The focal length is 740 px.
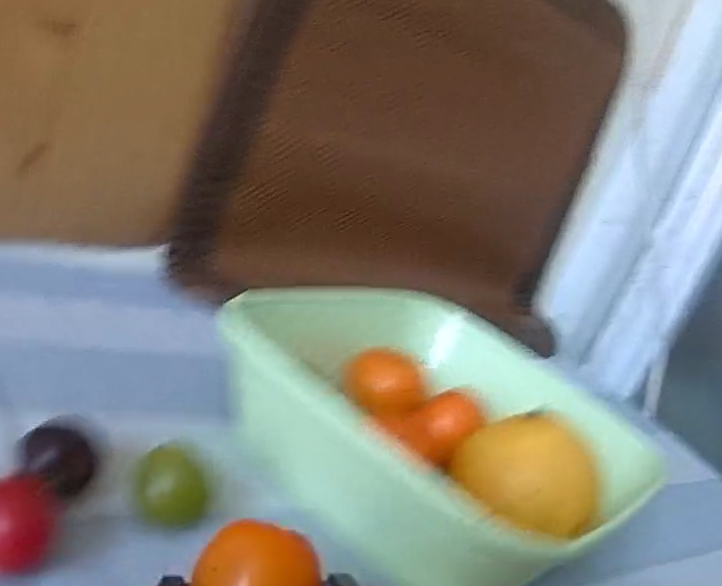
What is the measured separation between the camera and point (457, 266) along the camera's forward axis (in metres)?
0.63

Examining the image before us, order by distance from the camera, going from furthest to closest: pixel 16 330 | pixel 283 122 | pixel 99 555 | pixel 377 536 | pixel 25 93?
pixel 283 122 > pixel 25 93 > pixel 16 330 > pixel 377 536 > pixel 99 555

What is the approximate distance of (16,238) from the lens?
0.42m

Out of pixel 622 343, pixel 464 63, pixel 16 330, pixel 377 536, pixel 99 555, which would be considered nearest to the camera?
pixel 99 555

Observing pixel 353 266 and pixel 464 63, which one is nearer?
pixel 464 63

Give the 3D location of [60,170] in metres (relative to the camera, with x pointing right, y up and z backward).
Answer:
(-0.177, 0.079, -0.416)

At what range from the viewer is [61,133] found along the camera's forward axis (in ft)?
1.33

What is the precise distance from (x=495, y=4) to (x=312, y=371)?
31.7 cm

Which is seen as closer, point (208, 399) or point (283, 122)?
point (208, 399)

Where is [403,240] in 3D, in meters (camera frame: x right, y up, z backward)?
(0.033, 0.041, -0.580)

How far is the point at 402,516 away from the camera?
0.24 metres

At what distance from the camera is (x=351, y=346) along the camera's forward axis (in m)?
0.37

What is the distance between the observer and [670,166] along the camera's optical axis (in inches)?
27.05

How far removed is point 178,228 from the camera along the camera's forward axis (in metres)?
0.47

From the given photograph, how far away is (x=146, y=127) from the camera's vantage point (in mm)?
434

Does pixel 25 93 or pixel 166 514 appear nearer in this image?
pixel 166 514

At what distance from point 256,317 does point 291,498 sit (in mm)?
79

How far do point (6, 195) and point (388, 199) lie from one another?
27.2 centimetres

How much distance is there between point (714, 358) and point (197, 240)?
0.47 meters

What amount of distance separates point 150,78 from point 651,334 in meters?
0.50

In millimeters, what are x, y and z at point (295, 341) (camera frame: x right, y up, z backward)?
(-30, -22, -339)

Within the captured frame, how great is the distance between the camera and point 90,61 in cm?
39.5

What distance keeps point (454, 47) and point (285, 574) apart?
0.45 meters
